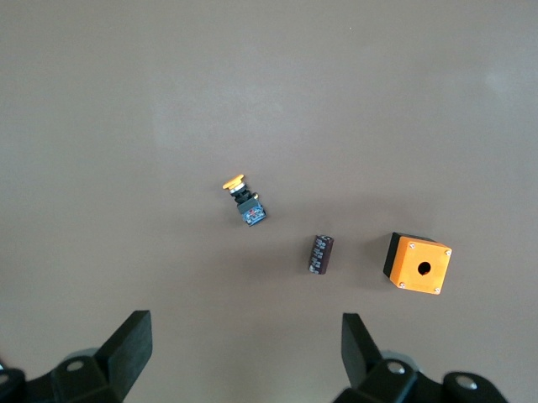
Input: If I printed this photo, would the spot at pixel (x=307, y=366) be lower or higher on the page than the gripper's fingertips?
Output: The spot at pixel (x=307, y=366) is lower in the photo.
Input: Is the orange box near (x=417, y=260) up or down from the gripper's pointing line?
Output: To aim directly at the orange box near (x=417, y=260), the end effector must shift, in its own frame, down.
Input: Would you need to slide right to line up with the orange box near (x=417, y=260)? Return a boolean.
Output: True
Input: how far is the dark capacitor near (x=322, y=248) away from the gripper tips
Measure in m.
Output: The gap is 0.383 meters.
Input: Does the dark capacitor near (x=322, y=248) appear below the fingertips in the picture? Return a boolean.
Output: False.
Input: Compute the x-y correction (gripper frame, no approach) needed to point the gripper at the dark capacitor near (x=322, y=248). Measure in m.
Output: The gripper should go 0.098 meters to the right and 0.057 meters down.
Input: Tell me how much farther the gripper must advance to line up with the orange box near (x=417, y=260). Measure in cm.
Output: I'd say 33.3 centimeters.
